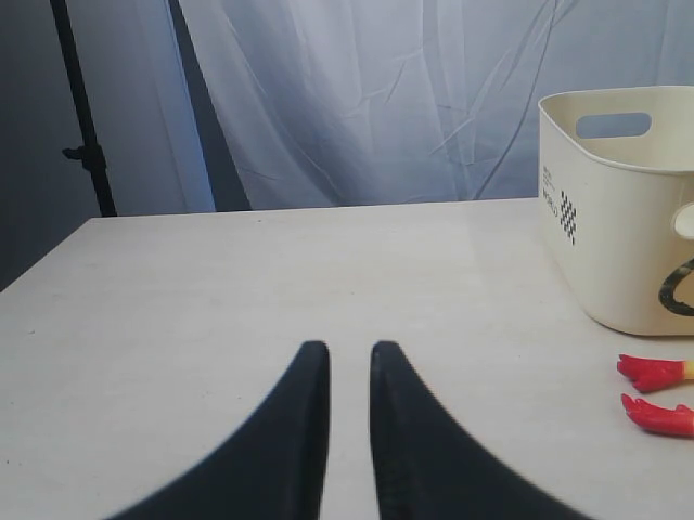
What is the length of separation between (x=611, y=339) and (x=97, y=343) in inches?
16.97

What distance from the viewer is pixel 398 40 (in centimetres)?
74.1

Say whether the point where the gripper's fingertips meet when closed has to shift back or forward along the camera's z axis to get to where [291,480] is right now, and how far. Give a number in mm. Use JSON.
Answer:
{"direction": "back", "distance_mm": 53}

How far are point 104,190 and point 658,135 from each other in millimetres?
740

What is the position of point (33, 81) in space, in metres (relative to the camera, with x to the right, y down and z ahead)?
(-0.513, -0.254, 0.886)

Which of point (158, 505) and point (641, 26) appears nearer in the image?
point (158, 505)

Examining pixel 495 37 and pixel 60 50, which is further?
pixel 60 50

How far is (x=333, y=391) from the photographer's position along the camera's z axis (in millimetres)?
395

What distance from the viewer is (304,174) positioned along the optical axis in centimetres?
91.5

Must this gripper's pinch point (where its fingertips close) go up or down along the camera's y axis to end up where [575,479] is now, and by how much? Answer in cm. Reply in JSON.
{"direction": "down", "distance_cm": 11.0}

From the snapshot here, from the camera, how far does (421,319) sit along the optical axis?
0.47 m

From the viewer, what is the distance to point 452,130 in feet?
2.61

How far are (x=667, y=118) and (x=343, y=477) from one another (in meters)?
0.47

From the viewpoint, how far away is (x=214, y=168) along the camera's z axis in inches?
41.23

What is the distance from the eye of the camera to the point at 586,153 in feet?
1.27

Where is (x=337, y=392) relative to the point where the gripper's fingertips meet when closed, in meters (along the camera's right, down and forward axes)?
(-0.007, 0.084, 0.274)

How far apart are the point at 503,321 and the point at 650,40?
1.516 feet

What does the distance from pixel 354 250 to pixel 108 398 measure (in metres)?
0.28

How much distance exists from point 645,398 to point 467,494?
36.3 centimetres

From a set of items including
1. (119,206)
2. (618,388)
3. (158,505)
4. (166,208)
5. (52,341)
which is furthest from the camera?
(166,208)

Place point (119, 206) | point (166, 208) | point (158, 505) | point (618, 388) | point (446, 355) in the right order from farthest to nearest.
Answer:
point (166, 208) → point (119, 206) → point (446, 355) → point (618, 388) → point (158, 505)

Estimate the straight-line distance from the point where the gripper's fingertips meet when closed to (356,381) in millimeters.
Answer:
294

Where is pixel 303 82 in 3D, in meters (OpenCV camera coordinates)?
(-0.064, -0.234, 0.817)

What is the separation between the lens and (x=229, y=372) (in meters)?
0.42

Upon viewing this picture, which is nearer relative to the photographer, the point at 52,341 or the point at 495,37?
the point at 52,341

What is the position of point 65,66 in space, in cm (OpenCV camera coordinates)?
(-39.7, -24.1, 76.6)

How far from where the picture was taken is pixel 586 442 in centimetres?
33.6
